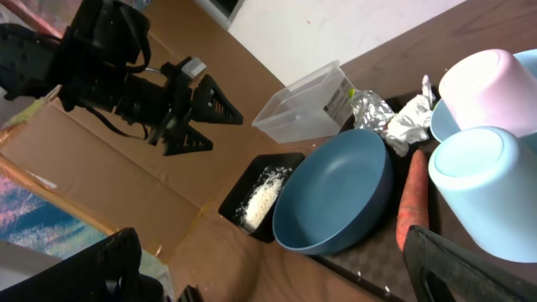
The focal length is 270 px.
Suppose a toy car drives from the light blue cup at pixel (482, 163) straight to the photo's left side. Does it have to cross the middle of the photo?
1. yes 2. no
1. yes
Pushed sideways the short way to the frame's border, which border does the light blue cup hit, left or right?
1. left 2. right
2. right
